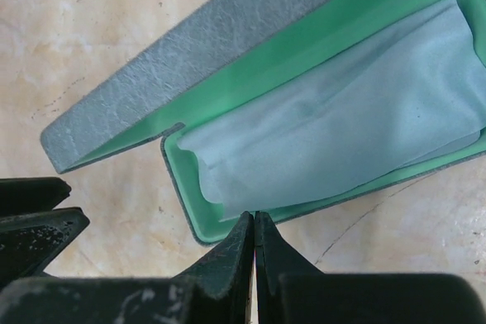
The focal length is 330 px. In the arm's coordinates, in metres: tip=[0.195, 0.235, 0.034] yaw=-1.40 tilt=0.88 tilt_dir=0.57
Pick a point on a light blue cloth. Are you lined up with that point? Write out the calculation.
Light blue cloth: at (410, 96)
Where the gripper would land if it went straight down: (273, 210)
Gap right in the picture ≈ 0.063 m
Gap up in the picture ≈ 0.054 m
Picture right, in the arm's axes = (cos(yaw), sin(yaw)) = (cos(-1.40), sin(-1.40)) = (0.170, -0.985)
Picture up, in the arm's axes = (-sin(yaw), cos(yaw)) = (0.985, 0.170)
Move = gap right × picture right + gap up × picture up = 0.063 × (0.170, -0.985) + 0.054 × (0.985, 0.170) = (0.064, -0.053) m
Target = tip + move = (0.195, 0.235) + (0.064, -0.053) = (0.259, 0.182) m
Distance to move = √(0.064² + (-0.053)²) = 0.083 m
Lined up (within 0.02 m)? 0.083 ≥ 0.02, so no
